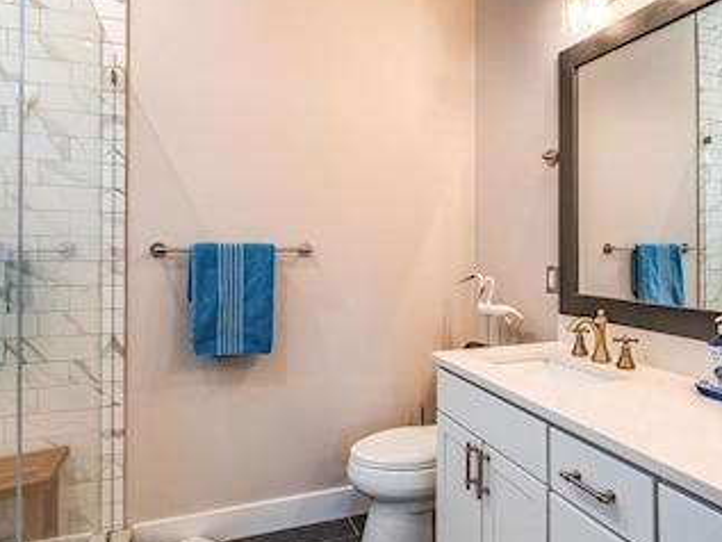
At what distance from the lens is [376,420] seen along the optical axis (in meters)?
2.40

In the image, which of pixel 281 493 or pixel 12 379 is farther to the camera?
pixel 281 493

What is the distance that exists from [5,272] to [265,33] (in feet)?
4.24

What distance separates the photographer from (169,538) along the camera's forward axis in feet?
7.11

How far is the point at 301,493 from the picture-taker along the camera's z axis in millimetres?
2322

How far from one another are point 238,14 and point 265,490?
1.98m

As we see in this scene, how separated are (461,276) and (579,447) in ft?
4.82

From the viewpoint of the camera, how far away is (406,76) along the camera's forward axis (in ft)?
7.68

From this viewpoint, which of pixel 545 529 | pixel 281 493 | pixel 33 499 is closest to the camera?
pixel 545 529

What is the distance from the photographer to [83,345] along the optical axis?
199 centimetres

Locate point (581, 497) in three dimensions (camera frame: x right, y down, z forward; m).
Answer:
(0.46, 0.46, 1.05)

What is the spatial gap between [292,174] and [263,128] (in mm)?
222

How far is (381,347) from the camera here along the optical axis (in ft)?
7.84

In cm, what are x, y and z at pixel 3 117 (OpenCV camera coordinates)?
(-107, -48, 169)

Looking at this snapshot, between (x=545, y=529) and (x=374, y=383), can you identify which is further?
(x=374, y=383)

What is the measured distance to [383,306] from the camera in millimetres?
2384

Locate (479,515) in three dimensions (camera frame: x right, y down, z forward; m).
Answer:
(0.35, 0.68, 1.47)

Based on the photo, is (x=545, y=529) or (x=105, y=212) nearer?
(x=545, y=529)

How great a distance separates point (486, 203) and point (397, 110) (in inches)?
23.6

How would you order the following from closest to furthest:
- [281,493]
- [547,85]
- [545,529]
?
[545,529] → [547,85] → [281,493]

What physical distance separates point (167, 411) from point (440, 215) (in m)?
1.43

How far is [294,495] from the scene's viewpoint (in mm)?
2310

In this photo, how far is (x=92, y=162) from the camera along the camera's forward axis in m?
2.00
